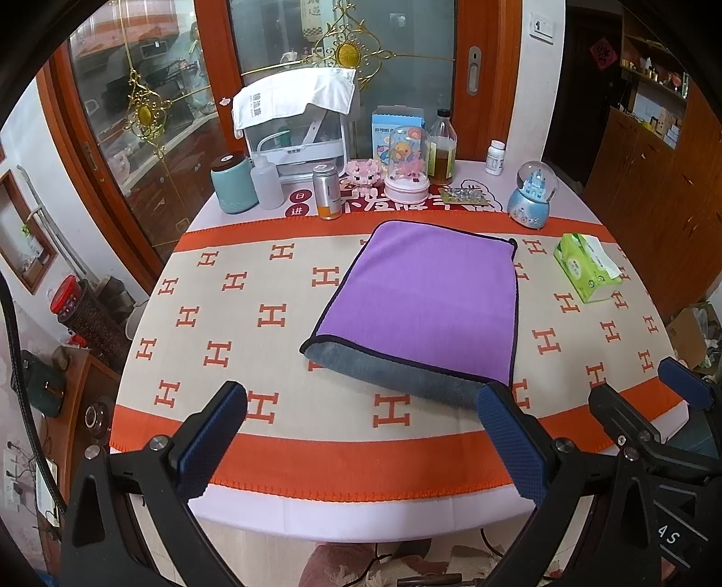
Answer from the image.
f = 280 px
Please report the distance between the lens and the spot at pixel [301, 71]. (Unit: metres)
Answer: Approx. 0.471 m
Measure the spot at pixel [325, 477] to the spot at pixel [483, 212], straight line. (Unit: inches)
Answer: Approx. 23.8 in
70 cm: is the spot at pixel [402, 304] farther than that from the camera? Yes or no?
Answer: No
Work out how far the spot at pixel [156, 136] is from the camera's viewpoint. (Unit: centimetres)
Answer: Approx. 64.7 cm
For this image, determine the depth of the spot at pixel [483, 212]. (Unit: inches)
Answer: Approx. 22.6 in
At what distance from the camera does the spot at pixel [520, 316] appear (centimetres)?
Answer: Approx. 40.5 cm
